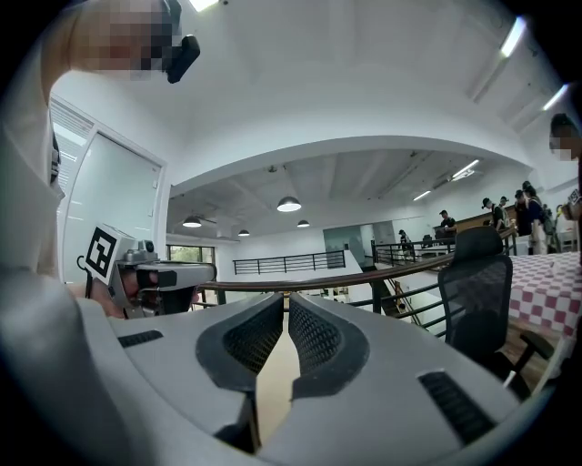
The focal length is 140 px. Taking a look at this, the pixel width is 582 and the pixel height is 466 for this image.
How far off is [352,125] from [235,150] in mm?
1247

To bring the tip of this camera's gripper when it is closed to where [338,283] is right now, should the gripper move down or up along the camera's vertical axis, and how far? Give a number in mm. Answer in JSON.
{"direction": "down", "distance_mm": 366}

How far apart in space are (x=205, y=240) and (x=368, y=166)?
7007mm

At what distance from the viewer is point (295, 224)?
710.4 centimetres

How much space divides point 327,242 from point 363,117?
6.202m

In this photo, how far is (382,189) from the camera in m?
5.631

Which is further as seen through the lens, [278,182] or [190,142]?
[278,182]

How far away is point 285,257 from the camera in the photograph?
7.082 m

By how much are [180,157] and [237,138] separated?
0.983 m

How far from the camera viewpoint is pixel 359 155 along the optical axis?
11.446 feet

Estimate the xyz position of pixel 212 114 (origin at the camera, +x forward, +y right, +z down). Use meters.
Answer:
(1.569, -1.196, -1.780)

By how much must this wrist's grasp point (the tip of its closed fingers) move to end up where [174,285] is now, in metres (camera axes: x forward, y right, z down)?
(0.030, -0.139, 0.017)

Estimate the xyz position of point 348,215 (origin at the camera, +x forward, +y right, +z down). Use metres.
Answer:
(6.661, 2.977, -0.753)

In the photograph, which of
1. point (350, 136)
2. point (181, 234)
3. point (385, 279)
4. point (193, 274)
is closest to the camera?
point (193, 274)

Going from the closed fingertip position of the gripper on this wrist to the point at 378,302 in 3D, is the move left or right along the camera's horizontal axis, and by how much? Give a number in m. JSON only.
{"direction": "right", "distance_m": 0.713}

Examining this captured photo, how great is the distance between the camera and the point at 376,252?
6246 mm

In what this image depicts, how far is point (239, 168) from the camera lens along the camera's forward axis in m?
1.414

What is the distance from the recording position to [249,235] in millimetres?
7494

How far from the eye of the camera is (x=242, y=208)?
6116 millimetres

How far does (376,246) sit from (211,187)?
7542mm

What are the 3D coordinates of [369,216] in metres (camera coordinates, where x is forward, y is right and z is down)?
(6.432, 4.052, -0.708)

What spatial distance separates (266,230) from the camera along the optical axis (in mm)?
7314

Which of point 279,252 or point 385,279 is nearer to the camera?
point 385,279

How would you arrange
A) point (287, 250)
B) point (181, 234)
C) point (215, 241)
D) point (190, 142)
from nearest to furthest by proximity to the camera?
point (190, 142) → point (181, 234) → point (215, 241) → point (287, 250)

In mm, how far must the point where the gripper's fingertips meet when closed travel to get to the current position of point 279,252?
7185

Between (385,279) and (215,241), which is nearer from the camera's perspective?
(385,279)

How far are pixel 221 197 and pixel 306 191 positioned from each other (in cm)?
346.8
